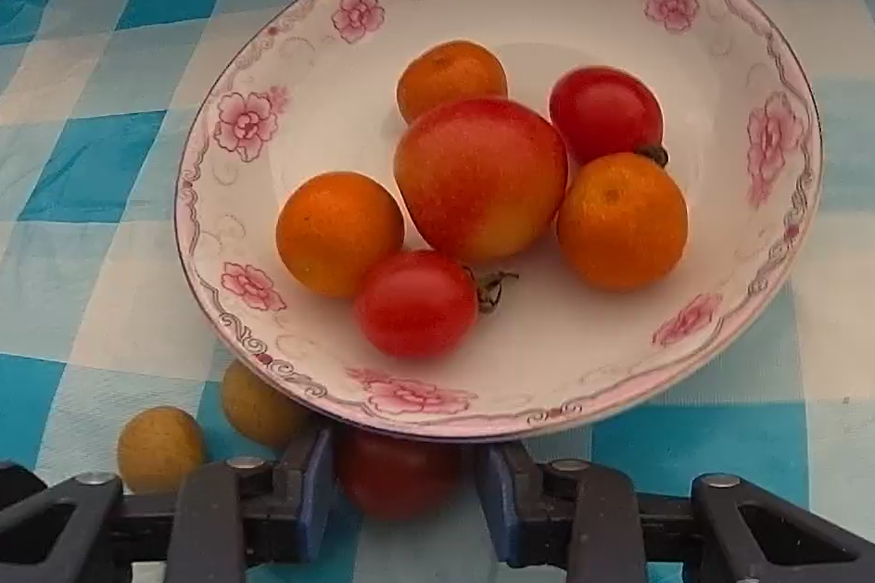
[request] How wide does the red cherry tomato near (414, 302) measure?
[reply] 29 mm
[request] Measure the straight-line distance from the big red-orange fruit near (481, 169) to the yellow-green fruit near (162, 445).
[reply] 109 mm
[request] Set the gripper width for the big red-orange fruit near (481, 169): how wide is it?
[reply] 43 mm
[request] Estimate depth: the red cherry tomato near (414, 302).
[reply] 162 mm
